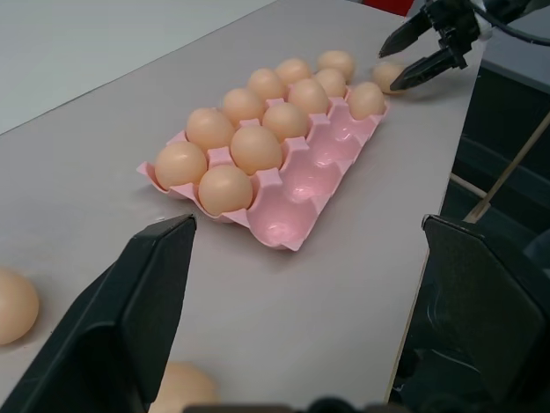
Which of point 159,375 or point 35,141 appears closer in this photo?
point 159,375

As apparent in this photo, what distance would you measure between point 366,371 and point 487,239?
0.146m

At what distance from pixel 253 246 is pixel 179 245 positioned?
0.166 meters

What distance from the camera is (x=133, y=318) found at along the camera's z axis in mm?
62

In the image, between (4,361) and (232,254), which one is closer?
(4,361)

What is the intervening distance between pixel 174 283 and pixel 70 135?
0.977 feet

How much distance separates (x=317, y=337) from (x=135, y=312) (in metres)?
0.164

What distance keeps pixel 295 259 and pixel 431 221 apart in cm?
15.3

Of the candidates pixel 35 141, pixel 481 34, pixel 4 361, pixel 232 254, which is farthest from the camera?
pixel 481 34

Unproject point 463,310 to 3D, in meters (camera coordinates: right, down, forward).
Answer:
(0.046, 0.025, 0.083)

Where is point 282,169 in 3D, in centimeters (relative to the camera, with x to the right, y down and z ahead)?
(0.6, -2.9, 27.2)

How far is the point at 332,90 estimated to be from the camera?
35.0 cm

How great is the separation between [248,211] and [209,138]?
2.89 inches

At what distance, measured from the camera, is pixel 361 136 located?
11.98 inches

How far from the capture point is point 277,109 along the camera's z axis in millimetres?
288

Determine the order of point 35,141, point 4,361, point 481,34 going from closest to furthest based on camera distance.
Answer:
1. point 4,361
2. point 35,141
3. point 481,34

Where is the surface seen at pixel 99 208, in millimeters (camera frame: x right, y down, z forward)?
(-134, 1, 264)

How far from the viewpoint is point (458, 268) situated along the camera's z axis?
0.085 meters

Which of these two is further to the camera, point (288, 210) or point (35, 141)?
point (35, 141)

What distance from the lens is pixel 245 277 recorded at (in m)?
0.232

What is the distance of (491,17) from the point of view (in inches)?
14.21

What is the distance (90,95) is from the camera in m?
0.364

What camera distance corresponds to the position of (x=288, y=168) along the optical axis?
10.82 inches
